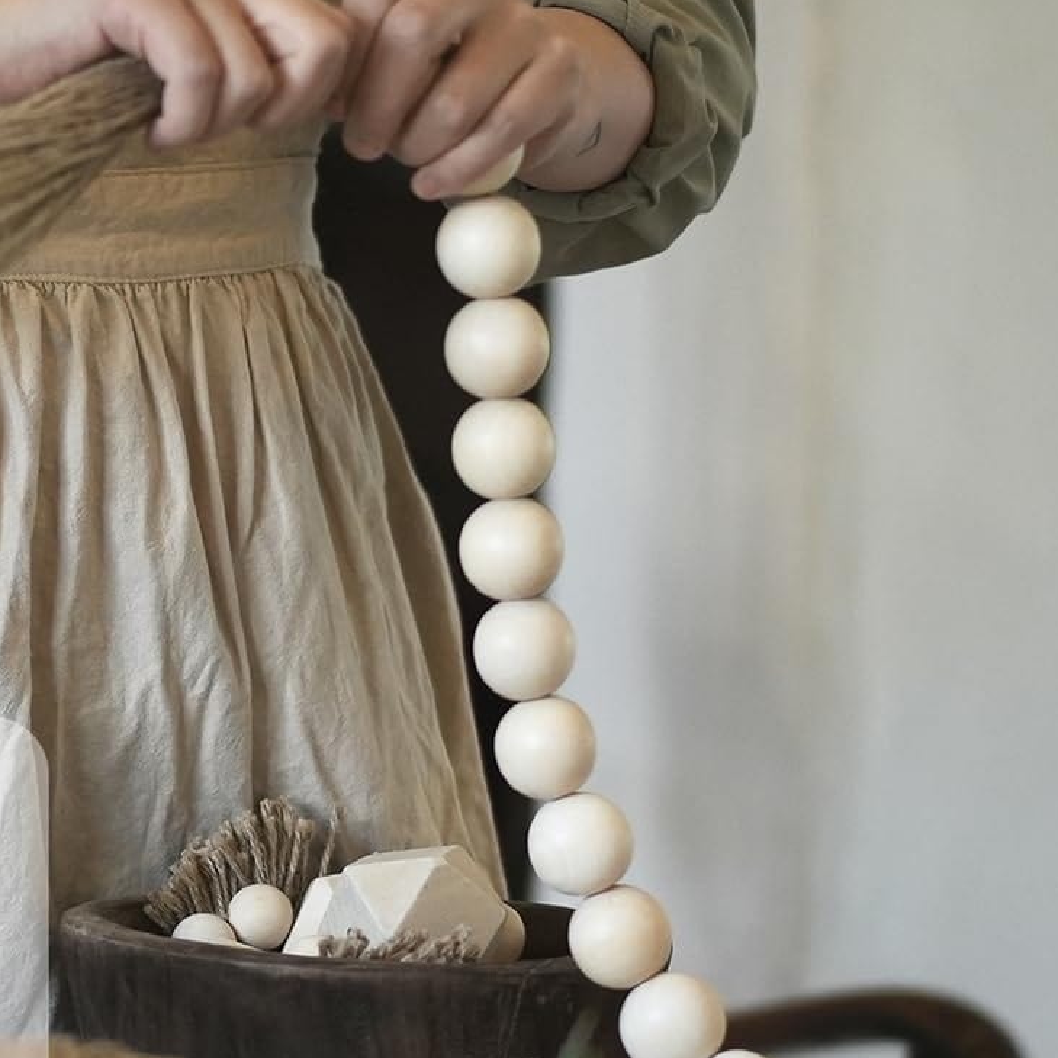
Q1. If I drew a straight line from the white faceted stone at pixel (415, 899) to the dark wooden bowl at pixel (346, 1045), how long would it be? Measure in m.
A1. 0.07 m

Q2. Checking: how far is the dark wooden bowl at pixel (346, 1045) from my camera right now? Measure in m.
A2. 1.57 m

